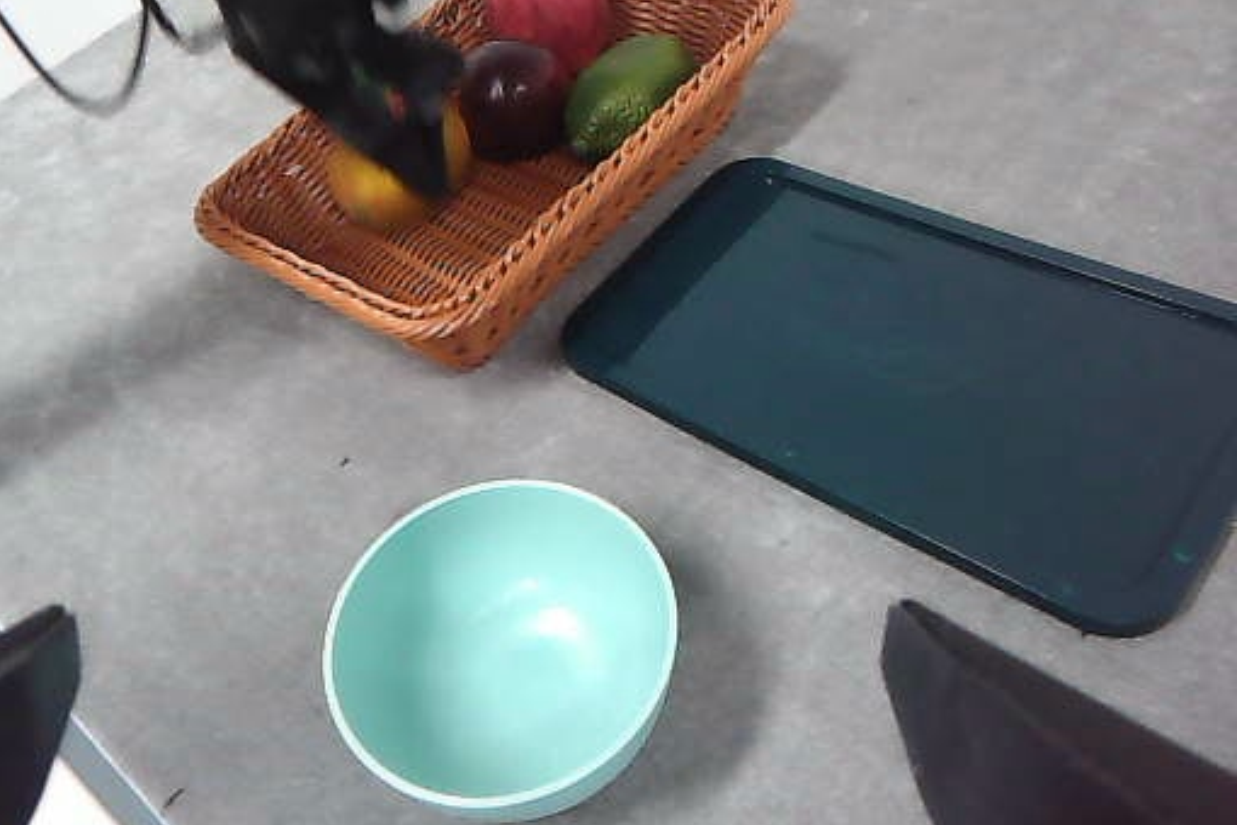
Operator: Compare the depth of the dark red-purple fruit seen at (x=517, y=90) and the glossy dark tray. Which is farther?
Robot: dark red-purple fruit
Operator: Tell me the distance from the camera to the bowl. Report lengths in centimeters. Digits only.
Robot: 41.3
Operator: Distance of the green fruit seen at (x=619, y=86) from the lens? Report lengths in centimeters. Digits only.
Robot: 53.8
